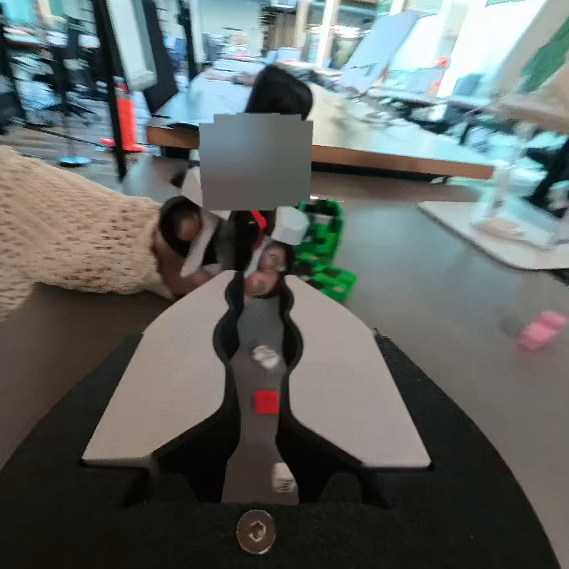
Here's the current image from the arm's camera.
Q: What's the as-the-crow-flies distance from the point at (128,110) to the point at (127,77) in centimetres? Tell me briefly.
A: Roughly 273.4 centimeters in a straight line.
Q: distance from camera to the point at (440,403) in centimetres? Tell me briefly.
A: About 7.6 centimeters from the camera.
Q: Is the gap between the camera and the point at (127,77) smaller than 70 centimeters? (yes/no)
A: yes
Q: depth of the point at (558,113)
[centimetres] Tell me briefly.
A: It's 44.1 centimeters away.
